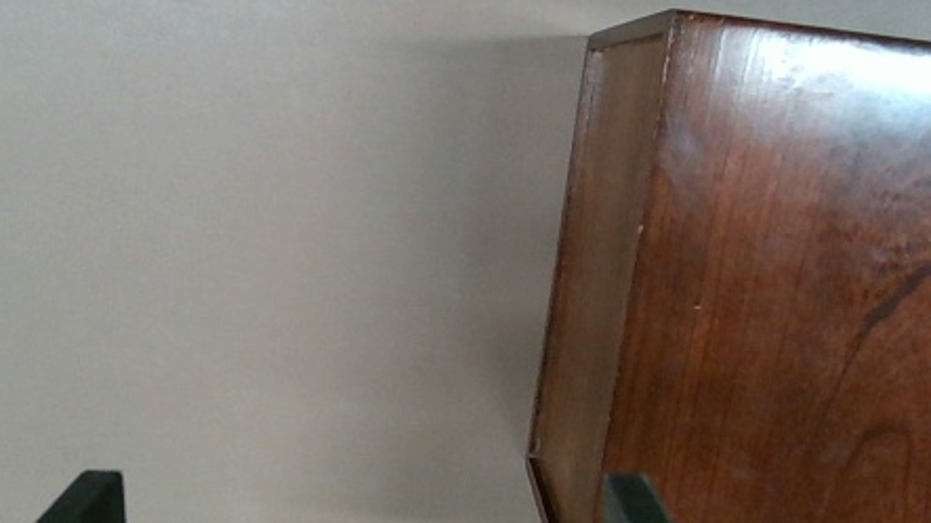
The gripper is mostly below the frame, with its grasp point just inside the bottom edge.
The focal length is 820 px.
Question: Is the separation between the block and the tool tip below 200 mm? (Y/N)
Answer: N

